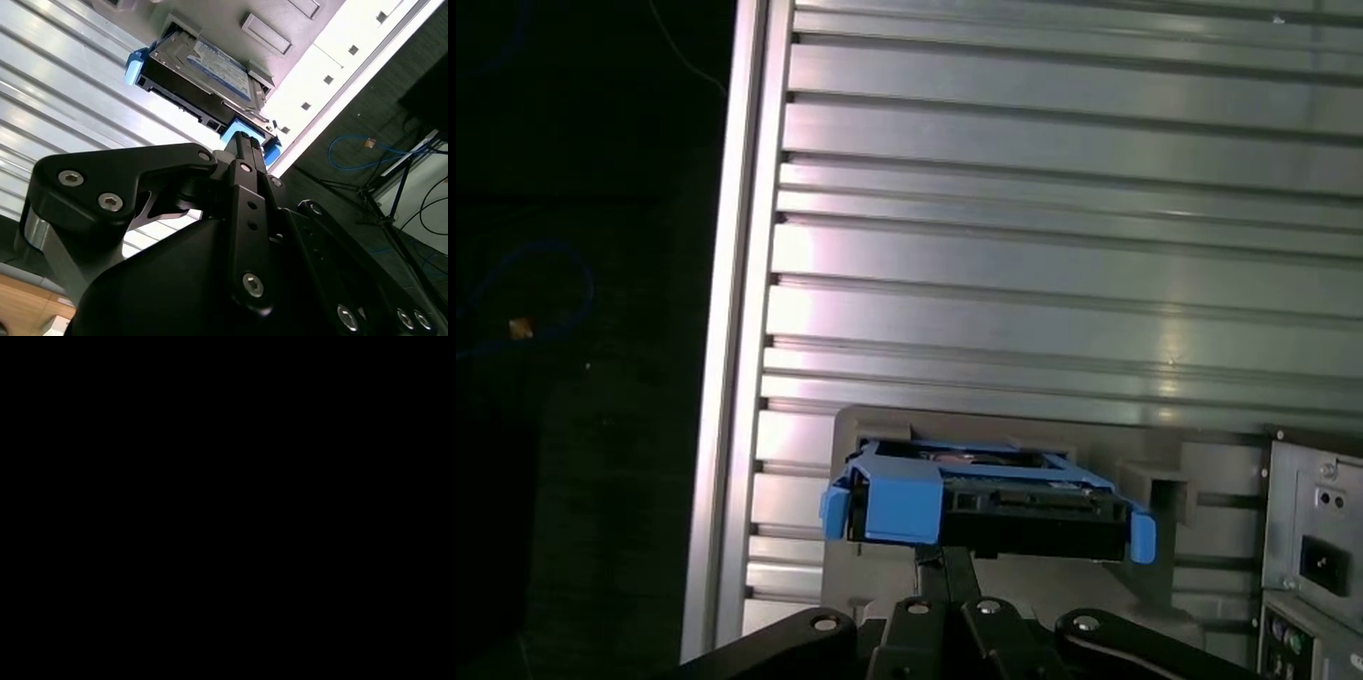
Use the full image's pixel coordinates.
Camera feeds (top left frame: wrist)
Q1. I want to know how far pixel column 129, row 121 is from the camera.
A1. Somewhere near 36.0 centimetres.

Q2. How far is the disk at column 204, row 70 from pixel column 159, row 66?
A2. Straight line: 4.3 centimetres.

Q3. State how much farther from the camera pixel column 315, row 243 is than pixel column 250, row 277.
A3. 2.0 centimetres farther.

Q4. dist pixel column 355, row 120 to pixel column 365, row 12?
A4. Approximately 100.8 centimetres.

